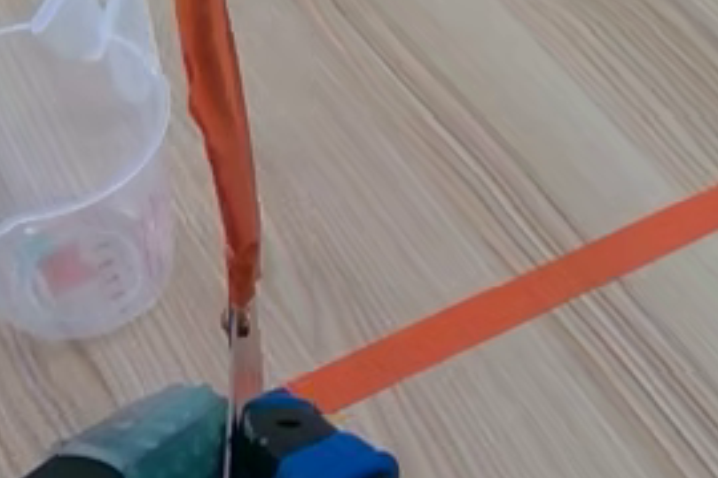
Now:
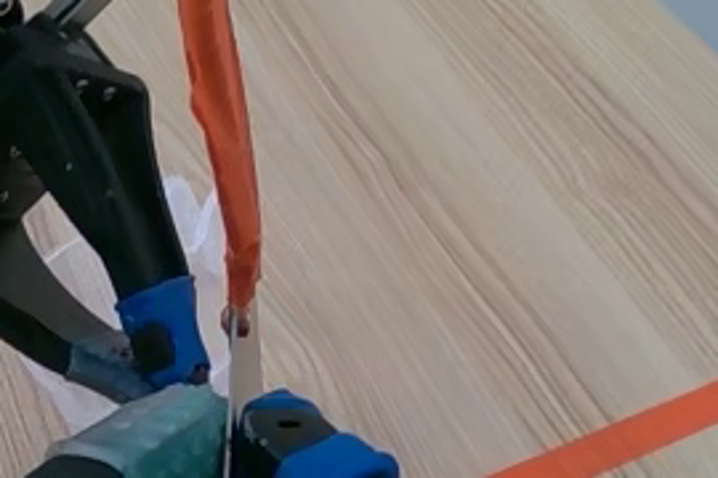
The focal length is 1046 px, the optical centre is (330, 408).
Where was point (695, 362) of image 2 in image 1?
[676, 174]
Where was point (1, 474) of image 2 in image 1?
out of view
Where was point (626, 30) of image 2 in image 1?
out of view
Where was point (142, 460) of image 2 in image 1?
on the gripper
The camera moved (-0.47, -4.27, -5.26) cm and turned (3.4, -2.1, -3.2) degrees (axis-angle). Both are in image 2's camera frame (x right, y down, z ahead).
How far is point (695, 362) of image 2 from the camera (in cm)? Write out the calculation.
In image 1: (676, 174)
Lens distortion: small
Without the rotation = (676, 174) rotated by (-3.4, 2.1, 3.2) degrees = (726, 256)
Disparity in y = 256 - 362 = -106 px
Pixels from centre = 256 - 408 = -152 px
Depth = (focal length * move down - pixels from centre * move ahead) / disparity = (1046 * (-4.27) - (-152) * (-5.26)) / (-106) = (-4466.42 - 799.52) / (-106) = -5265.94 / (-106) = 49.7 cm
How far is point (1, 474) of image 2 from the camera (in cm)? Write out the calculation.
In image 1: out of view, so can't triangulate
Depth by eye: about 46.6 cm
